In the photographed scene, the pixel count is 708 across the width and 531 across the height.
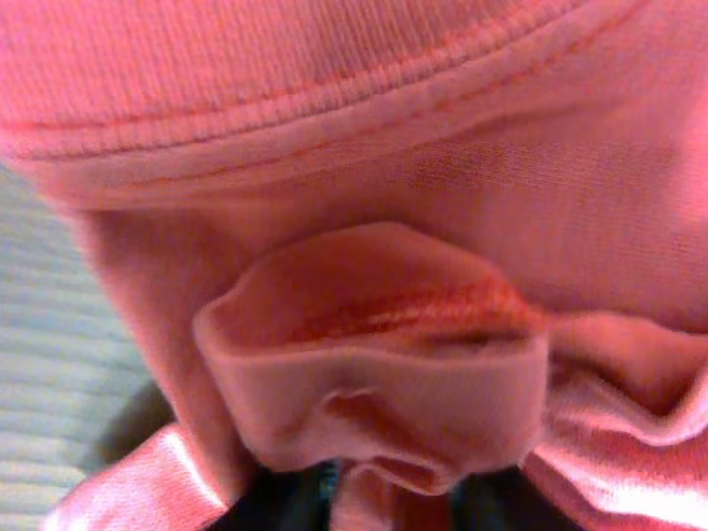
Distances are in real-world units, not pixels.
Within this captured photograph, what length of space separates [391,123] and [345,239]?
0.023 m

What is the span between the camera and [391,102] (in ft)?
0.266

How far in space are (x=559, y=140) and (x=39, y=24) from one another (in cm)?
9.0

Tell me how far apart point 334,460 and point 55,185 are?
70 millimetres

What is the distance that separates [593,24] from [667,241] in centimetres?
4.4

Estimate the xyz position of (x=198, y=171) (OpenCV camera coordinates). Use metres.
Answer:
(-0.028, -0.017, 0.088)

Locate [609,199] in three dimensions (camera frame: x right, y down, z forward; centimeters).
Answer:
(4.9, -1.3, 8.8)

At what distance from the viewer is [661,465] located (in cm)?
10.1

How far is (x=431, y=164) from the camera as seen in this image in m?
0.089

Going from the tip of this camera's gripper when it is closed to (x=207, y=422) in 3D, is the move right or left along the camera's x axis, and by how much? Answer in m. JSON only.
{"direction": "left", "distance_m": 0.036}

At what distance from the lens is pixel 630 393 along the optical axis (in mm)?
97

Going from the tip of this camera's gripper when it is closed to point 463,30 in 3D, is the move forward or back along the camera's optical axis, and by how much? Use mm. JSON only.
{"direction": "back", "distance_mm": 18}

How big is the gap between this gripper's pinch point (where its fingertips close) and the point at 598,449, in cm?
4.9

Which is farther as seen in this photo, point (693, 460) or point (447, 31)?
point (693, 460)

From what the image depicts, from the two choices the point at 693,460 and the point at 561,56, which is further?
the point at 693,460

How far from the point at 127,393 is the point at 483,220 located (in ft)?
0.277

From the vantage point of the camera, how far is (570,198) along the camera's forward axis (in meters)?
0.088

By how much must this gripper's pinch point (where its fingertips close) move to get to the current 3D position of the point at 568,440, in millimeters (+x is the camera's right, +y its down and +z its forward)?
(41, 5, 7)

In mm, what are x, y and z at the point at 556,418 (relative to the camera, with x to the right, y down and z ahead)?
(44, 33, 101)

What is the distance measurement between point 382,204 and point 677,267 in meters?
0.061

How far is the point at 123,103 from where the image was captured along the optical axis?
84mm

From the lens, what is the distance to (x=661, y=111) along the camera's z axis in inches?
3.22

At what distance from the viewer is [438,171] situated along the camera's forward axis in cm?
8.9

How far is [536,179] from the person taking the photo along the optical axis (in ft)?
0.287
